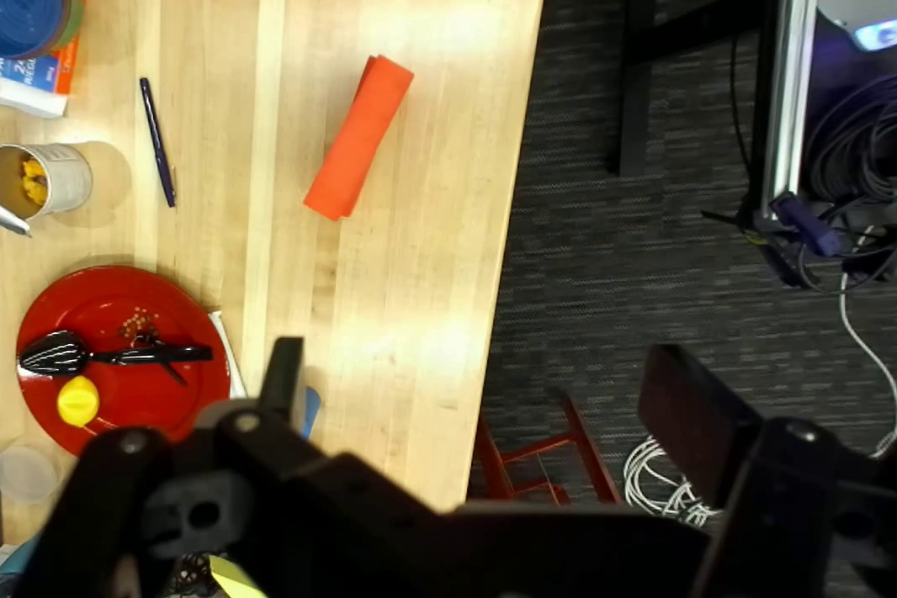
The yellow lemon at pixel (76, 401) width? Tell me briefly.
The yellow lemon at pixel (76, 401): about 5.3 cm.
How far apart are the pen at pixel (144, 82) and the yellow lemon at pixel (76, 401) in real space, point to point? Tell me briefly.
roughly 37.1 cm
